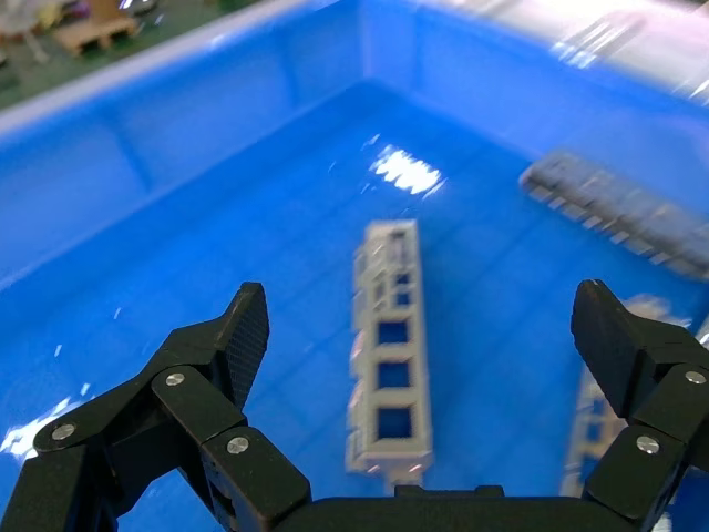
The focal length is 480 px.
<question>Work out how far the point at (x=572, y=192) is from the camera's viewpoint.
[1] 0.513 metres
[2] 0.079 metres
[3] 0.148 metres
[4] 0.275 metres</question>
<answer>4</answer>
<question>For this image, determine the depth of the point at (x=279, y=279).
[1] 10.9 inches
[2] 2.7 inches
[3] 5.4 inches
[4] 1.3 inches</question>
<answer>1</answer>
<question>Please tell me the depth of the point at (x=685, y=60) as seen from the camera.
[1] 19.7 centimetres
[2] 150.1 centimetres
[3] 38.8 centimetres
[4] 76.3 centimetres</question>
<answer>3</answer>
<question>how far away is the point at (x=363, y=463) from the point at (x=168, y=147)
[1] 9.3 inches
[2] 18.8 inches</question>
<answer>1</answer>
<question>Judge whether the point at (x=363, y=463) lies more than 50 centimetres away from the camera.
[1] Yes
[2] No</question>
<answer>2</answer>
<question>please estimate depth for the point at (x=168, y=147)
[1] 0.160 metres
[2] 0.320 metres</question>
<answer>2</answer>
